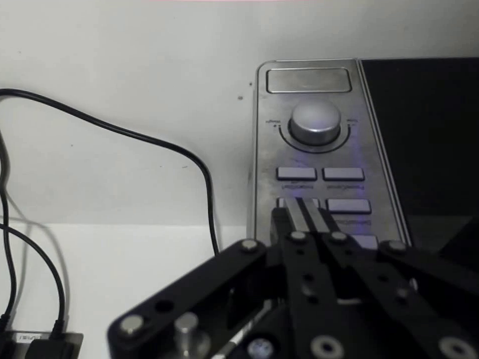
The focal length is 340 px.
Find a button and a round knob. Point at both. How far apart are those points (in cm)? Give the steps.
Button: pixel (289, 173), depth ≈ 20.0 cm
Round knob: pixel (315, 120), depth ≈ 21.1 cm
Gap across the image ≈ 3.8 cm
Depth gap = 21.1 − 20.0 = 1.1 cm
Total distance = √(gap across the image² + depth gap²) = √(3.8² + 1.1²) = 4.0 cm
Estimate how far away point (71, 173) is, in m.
0.43
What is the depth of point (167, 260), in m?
0.51
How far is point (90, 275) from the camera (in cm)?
50.2
